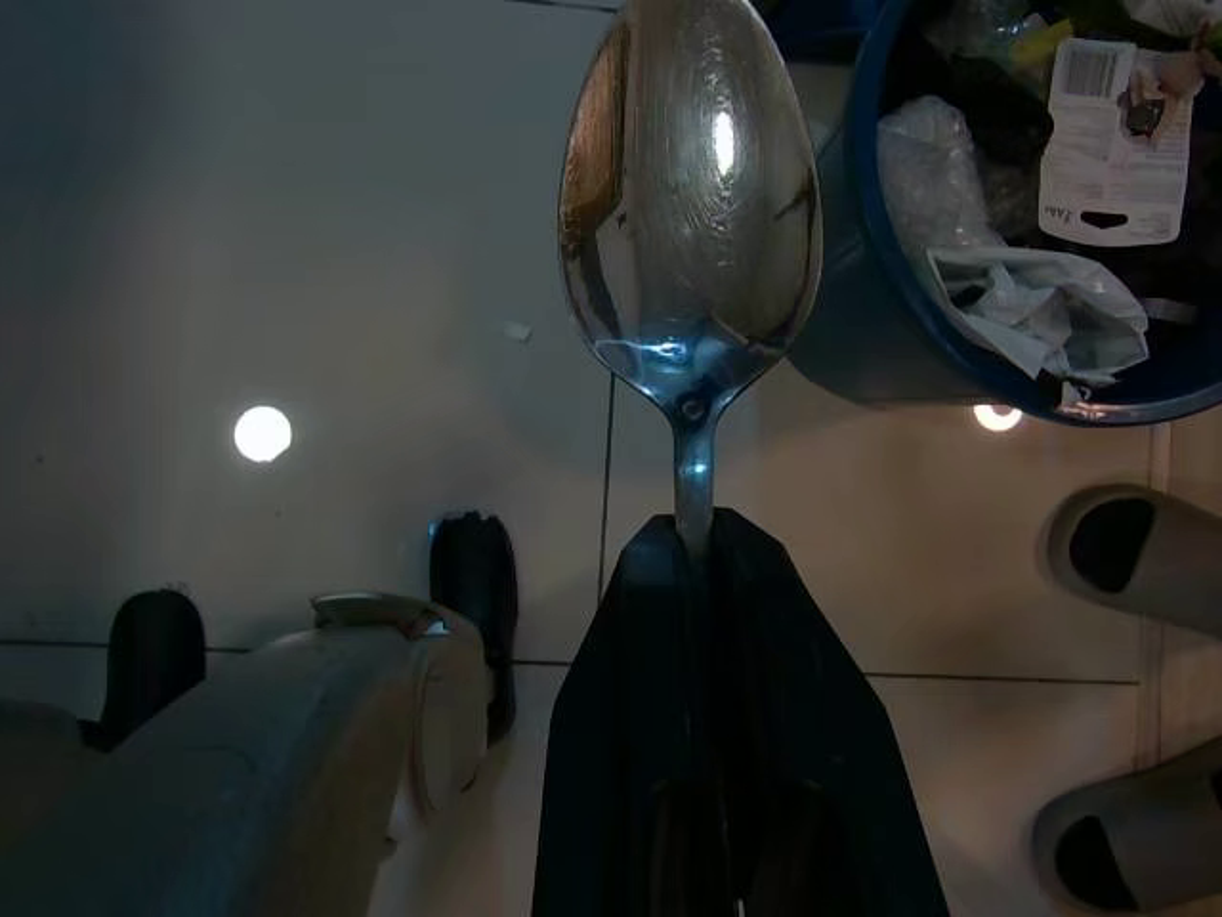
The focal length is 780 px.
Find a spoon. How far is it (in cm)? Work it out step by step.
Position in the image: (692, 190)
Edges: (562, 277), (820, 277)
Apparent span = 820 − 562 = 258 px
Actual span ≈ 4.1 cm
Depth = focal length × actual span / apparent span = 780 × 4.1 / 258 = 12.4 cm
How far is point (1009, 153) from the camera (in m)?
0.39
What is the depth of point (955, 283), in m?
0.38
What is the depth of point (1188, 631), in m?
0.68
